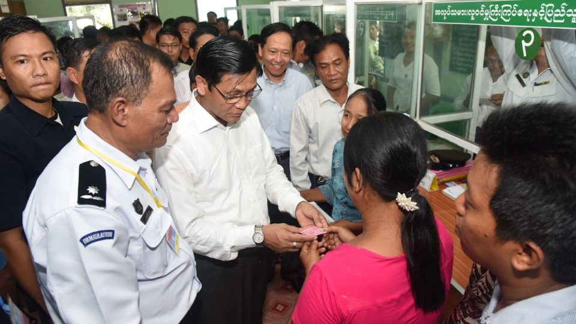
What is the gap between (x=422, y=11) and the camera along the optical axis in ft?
8.03

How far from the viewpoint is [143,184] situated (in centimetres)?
113

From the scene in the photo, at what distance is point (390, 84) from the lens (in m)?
3.31

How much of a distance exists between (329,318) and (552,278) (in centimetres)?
51

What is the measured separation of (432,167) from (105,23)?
34.8 feet

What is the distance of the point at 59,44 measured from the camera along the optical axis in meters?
4.54

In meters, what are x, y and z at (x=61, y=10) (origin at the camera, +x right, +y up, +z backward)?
(-6.29, 4.21, -9.85)

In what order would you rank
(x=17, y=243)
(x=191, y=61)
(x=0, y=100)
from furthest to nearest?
(x=191, y=61)
(x=0, y=100)
(x=17, y=243)

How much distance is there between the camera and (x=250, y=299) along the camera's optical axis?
1.72 metres

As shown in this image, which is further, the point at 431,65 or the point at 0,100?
the point at 431,65

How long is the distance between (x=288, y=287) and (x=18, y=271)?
1.82 metres

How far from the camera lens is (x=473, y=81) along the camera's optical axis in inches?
92.9

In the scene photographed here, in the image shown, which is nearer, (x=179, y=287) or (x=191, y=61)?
(x=179, y=287)

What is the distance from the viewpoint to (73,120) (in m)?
1.60

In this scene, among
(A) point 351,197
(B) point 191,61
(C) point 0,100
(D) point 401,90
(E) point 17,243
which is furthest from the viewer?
(B) point 191,61

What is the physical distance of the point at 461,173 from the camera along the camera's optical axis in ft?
7.97

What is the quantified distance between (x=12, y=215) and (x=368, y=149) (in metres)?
1.26

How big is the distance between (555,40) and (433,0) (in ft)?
2.84

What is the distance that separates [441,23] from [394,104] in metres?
1.08

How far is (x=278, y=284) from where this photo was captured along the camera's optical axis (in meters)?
2.78

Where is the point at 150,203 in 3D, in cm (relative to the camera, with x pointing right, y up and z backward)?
(-44, -13, -112)

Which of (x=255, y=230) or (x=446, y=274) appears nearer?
(x=446, y=274)

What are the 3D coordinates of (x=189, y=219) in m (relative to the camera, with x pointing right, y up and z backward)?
(-0.40, -0.23, -1.43)
